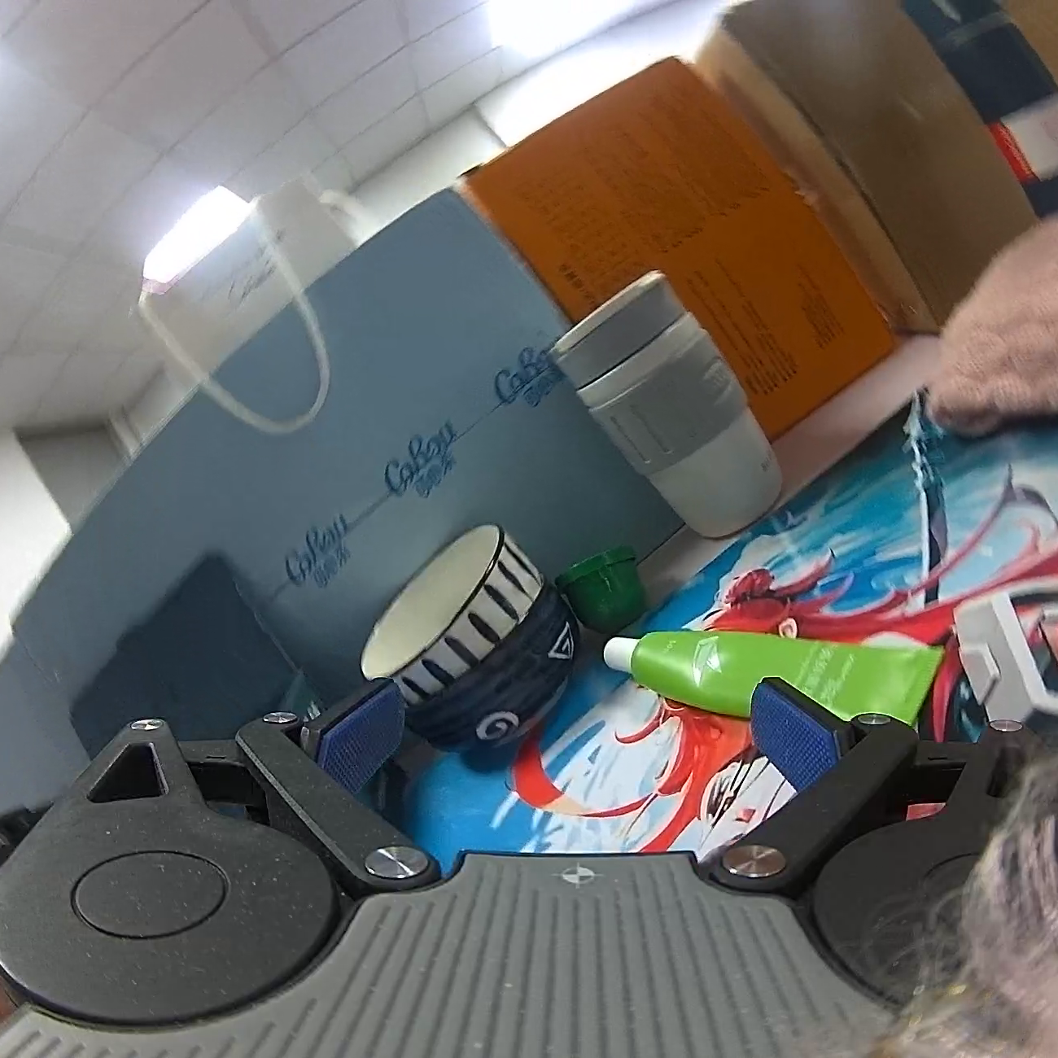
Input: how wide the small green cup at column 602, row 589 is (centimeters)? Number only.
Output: 4.0
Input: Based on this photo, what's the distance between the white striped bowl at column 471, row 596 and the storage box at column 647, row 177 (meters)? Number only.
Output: 0.307
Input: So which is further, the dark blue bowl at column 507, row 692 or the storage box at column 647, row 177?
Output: storage box
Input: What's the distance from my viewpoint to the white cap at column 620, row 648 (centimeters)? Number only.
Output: 26.7
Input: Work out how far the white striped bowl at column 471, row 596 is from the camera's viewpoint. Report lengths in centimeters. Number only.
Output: 27.1
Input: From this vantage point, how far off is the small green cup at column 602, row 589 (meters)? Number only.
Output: 0.320
